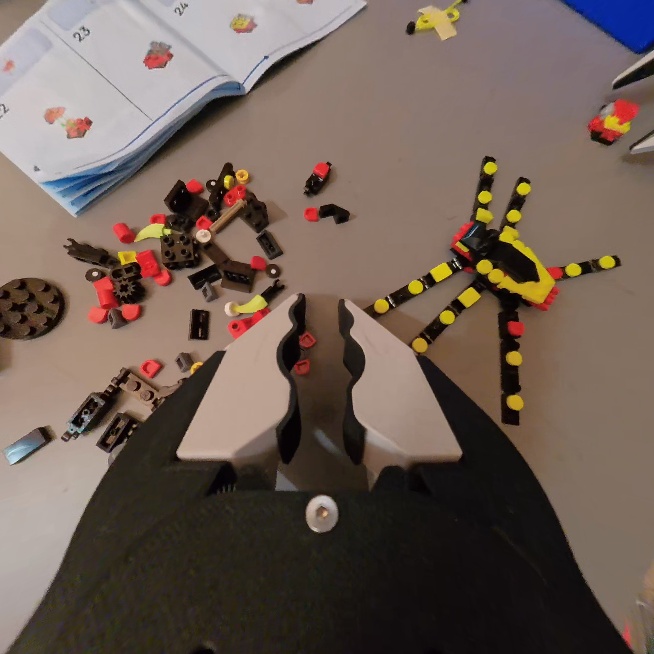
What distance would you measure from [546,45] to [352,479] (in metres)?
0.37

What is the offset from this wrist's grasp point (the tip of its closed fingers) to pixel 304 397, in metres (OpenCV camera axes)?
(-0.012, 0.051, -0.008)

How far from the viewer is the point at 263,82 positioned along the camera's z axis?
0.19m

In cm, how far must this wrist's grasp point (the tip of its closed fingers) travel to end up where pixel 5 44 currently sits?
23.8

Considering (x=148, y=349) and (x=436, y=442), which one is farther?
(x=148, y=349)

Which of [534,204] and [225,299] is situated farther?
[534,204]

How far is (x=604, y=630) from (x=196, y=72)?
26.2 centimetres

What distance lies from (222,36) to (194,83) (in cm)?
5.9

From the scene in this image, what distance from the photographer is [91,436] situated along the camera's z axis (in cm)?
12.9

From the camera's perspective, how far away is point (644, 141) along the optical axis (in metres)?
0.19

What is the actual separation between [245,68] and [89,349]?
7.91 inches

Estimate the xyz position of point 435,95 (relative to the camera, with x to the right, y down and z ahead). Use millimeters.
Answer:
(80, -171, 203)

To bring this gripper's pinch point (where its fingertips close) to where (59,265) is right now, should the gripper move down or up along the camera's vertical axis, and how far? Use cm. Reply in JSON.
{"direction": "up", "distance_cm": 1.8}

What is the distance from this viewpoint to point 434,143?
193mm

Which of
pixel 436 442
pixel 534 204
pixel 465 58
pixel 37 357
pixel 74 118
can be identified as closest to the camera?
pixel 436 442

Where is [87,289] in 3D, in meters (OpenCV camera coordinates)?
(-0.126, -0.020, 0.144)

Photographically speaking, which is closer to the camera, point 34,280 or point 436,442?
point 436,442

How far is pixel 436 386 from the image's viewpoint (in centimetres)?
8.2

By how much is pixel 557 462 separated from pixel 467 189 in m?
0.17

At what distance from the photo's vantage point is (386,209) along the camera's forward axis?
0.579ft

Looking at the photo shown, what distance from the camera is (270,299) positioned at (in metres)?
0.15

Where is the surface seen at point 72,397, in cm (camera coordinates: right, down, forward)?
(-12.2, 3.4, 13.2)

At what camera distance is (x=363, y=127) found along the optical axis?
0.621 feet

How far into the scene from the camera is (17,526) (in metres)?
0.12

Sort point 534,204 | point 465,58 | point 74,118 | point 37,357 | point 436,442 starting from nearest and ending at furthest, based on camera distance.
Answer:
point 436,442
point 37,357
point 74,118
point 534,204
point 465,58

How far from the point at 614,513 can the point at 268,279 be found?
22.7 cm

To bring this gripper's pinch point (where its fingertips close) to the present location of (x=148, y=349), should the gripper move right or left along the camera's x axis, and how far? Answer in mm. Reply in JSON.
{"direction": "left", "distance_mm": 92}
